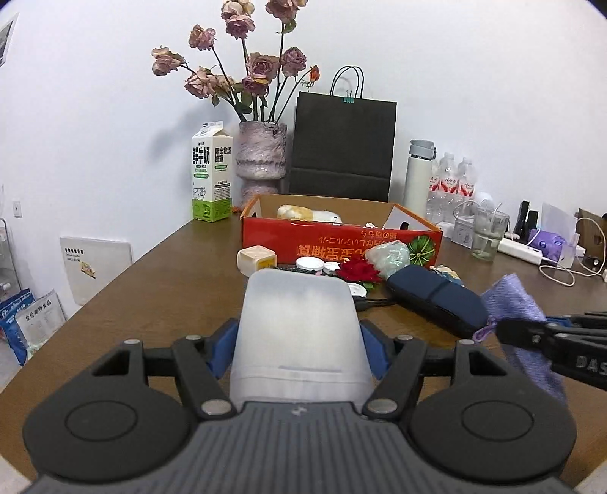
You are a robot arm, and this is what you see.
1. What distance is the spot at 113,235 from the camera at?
around 89.3 centimetres
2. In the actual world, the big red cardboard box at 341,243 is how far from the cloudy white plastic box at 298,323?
around 31.9 centimetres
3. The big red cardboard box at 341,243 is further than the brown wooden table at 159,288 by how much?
around 9.1 centimetres
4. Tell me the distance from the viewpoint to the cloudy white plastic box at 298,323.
around 12.5 centimetres
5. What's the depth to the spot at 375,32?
around 62.8 centimetres
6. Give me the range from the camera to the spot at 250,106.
around 62.8 centimetres
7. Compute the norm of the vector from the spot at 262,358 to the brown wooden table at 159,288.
around 29.0 centimetres
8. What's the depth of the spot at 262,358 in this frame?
around 10.9 centimetres
